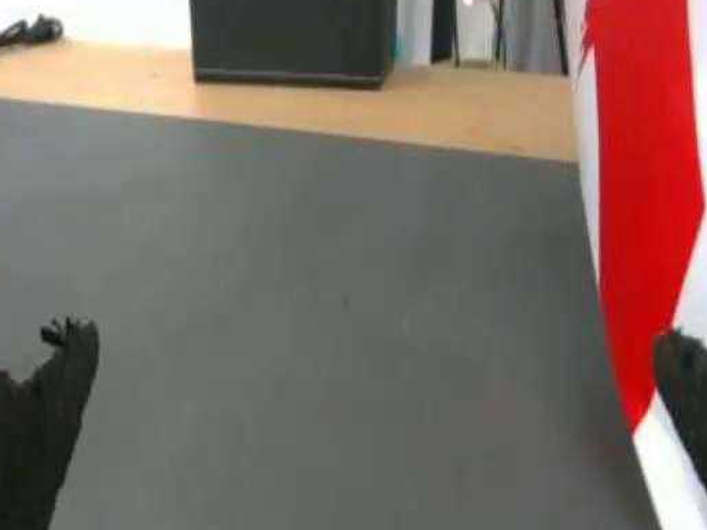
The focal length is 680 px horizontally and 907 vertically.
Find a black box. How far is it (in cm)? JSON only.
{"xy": [279, 14], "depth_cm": 68.3}
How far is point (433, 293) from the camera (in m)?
0.38
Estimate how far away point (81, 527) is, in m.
0.25
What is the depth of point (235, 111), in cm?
64.5
